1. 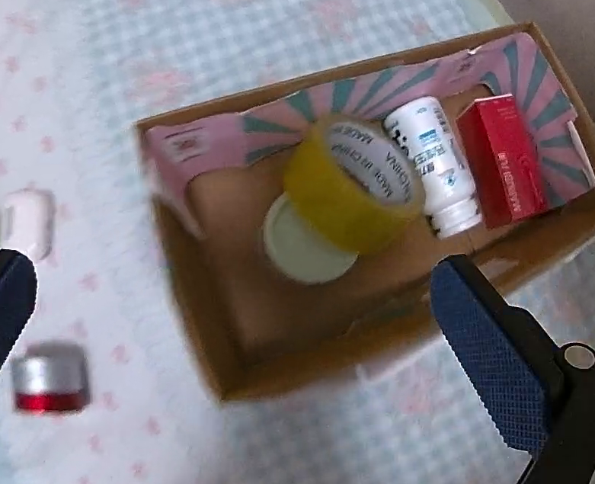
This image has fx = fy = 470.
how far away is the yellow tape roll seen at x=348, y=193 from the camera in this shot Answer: approximately 0.273 metres
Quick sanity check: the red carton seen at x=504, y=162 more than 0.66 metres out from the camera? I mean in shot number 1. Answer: no
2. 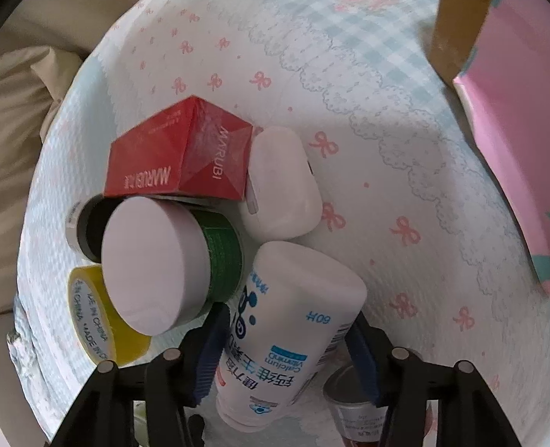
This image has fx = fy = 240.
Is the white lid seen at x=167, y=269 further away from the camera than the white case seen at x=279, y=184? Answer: no
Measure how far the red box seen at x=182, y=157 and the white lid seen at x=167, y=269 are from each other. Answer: approximately 0.048 metres
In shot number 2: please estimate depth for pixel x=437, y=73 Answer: approximately 0.100 metres
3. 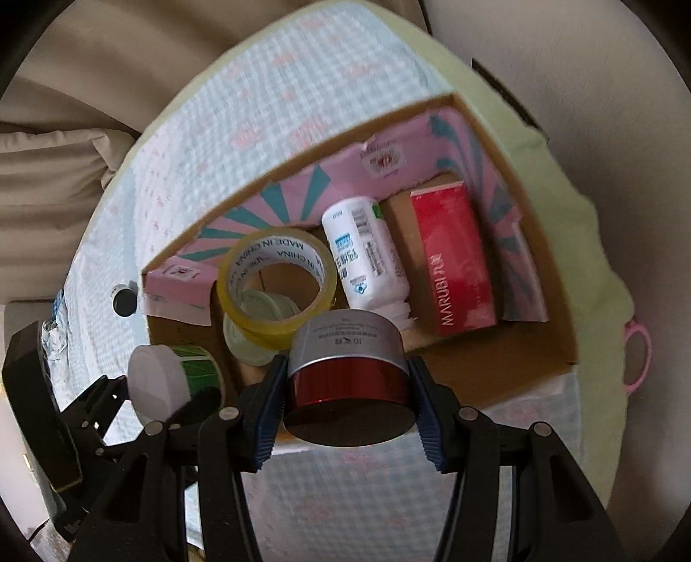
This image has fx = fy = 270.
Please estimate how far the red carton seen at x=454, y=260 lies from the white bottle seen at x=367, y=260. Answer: approximately 0.060 metres
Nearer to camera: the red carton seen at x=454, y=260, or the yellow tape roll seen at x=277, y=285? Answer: the red carton
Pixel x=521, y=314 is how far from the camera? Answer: approximately 0.140 metres
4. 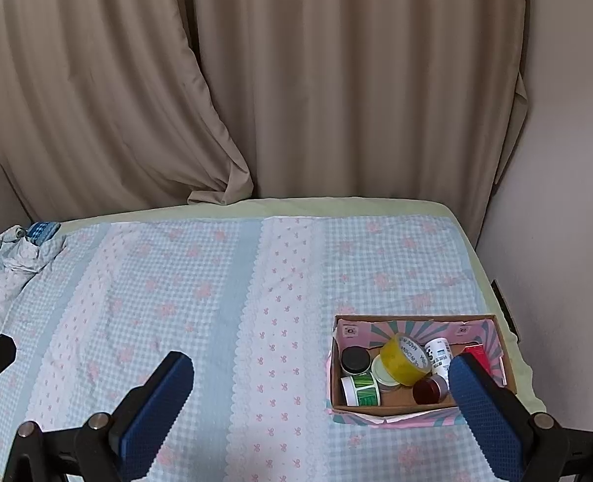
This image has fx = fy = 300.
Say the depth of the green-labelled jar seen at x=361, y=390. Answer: approximately 0.420 metres
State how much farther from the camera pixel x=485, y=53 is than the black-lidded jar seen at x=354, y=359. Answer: approximately 0.125 metres
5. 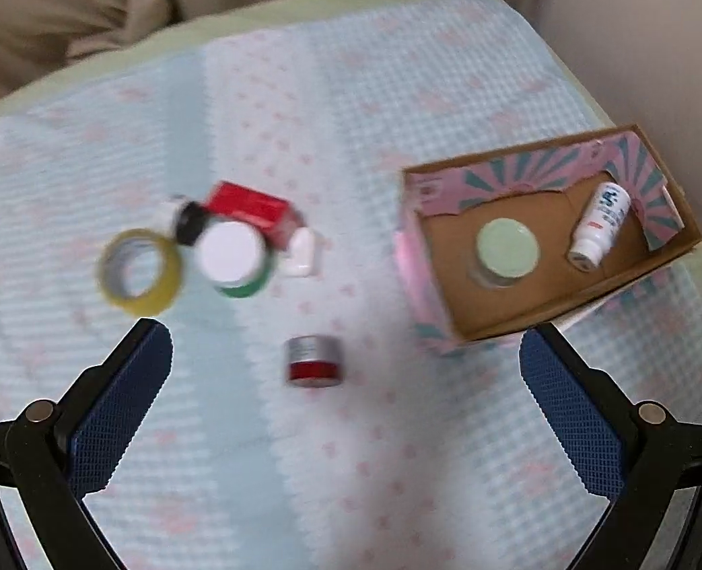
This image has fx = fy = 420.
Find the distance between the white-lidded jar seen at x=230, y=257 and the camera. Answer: approximately 0.404 metres
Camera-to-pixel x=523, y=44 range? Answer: approximately 0.550 metres
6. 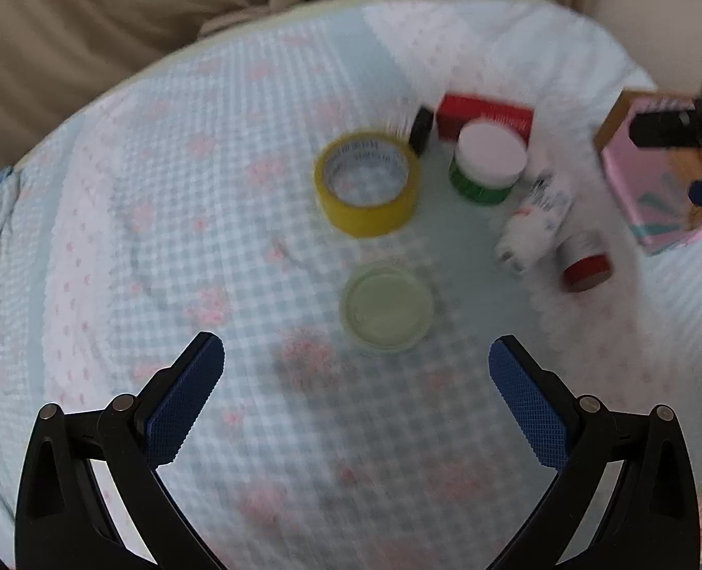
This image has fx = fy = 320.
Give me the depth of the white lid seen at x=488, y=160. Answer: approximately 0.243 metres
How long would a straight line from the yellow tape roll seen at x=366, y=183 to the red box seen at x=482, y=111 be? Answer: approximately 0.143 metres
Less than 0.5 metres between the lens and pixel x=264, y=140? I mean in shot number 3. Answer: yes
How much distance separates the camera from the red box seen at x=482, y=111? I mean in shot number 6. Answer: approximately 0.265 metres
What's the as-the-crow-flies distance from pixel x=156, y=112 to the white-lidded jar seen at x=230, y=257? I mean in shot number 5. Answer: approximately 0.304 metres
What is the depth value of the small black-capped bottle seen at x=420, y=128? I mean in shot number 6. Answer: approximately 0.272 metres
